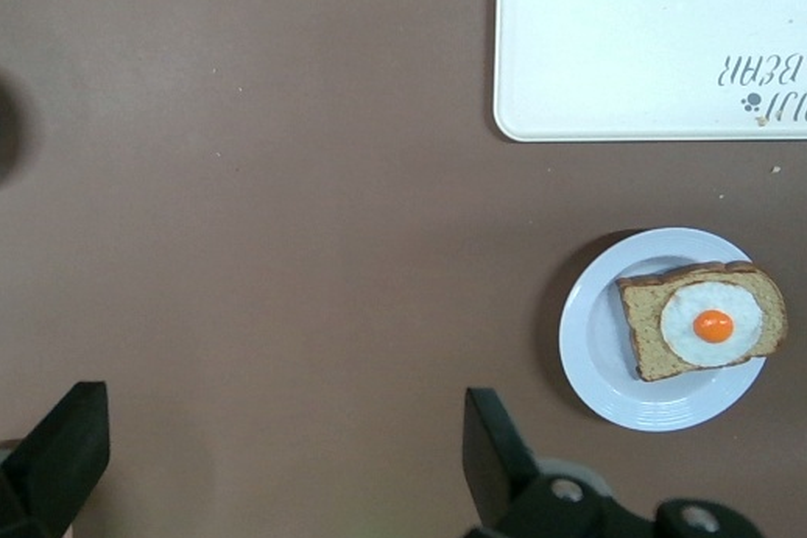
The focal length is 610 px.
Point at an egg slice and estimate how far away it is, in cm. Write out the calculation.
Pixel: (711, 318)
Edge pixels: (661, 323), (761, 323)
Size in the image = 761 − 661 = 100 px
Physical size ≈ 9.5 cm
Distance from the camera = focal length × physical size ÷ size in the image = 610 × 9.5 ÷ 100 = 58.0 cm
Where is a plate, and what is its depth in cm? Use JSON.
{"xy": [595, 348], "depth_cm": 63.4}
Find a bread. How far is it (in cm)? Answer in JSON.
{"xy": [648, 293], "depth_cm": 59.7}
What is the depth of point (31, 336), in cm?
65.6
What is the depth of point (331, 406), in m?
0.666
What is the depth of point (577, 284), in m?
0.611
